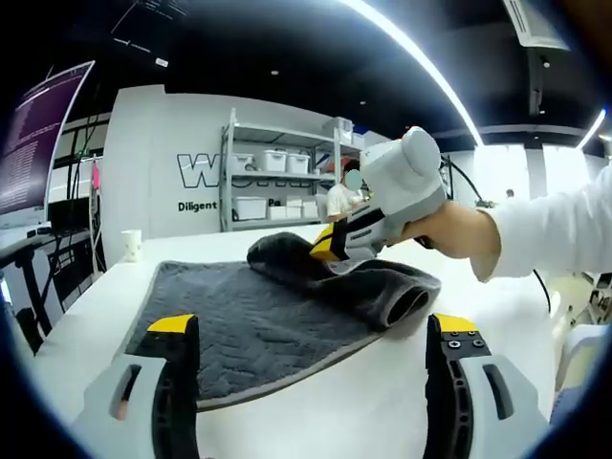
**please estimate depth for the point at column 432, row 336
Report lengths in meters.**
0.08 meters

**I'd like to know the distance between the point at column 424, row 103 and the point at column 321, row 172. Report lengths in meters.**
2.49 meters

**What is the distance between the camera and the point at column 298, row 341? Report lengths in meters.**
0.17 meters

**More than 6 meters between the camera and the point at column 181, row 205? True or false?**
False

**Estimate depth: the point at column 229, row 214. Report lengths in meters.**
2.06 meters

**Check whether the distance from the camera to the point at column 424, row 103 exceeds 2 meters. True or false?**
True

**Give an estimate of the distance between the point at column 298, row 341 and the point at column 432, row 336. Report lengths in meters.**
0.13 meters

